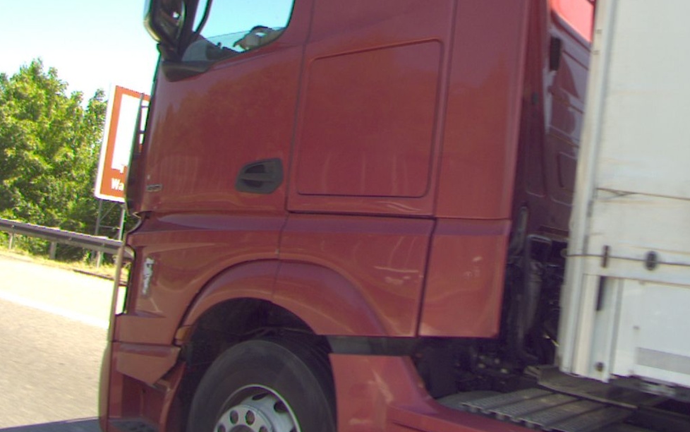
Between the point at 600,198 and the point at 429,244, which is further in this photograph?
the point at 429,244

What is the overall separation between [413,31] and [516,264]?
112 cm

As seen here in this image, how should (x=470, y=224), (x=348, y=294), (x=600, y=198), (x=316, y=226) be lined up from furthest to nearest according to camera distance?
(x=316, y=226), (x=348, y=294), (x=470, y=224), (x=600, y=198)

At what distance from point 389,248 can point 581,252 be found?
2.67ft

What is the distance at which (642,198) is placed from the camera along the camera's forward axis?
2.09 meters

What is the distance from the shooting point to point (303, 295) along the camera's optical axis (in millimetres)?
3020

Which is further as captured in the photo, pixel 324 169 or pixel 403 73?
pixel 324 169

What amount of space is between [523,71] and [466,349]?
3.17 ft

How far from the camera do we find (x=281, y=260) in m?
3.13

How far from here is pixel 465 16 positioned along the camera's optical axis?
8.56ft

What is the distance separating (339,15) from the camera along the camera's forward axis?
3.29m

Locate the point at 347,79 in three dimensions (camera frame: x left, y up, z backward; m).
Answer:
(-0.02, 0.55, -3.00)

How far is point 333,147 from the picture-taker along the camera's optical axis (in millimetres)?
3007

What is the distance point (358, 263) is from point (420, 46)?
86cm

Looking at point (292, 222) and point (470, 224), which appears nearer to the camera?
point (470, 224)

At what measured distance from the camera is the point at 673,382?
3.28m

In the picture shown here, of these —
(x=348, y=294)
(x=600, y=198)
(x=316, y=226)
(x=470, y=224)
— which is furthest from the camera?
(x=316, y=226)

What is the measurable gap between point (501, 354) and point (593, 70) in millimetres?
977

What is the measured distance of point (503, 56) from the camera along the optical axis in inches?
97.3

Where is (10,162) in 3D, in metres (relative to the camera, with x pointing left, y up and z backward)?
(12.13, 1.84, -28.65)

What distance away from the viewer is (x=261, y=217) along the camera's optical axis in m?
3.42

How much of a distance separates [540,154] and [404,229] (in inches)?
24.4

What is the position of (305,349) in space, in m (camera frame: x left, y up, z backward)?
(0.16, -0.53, -2.95)
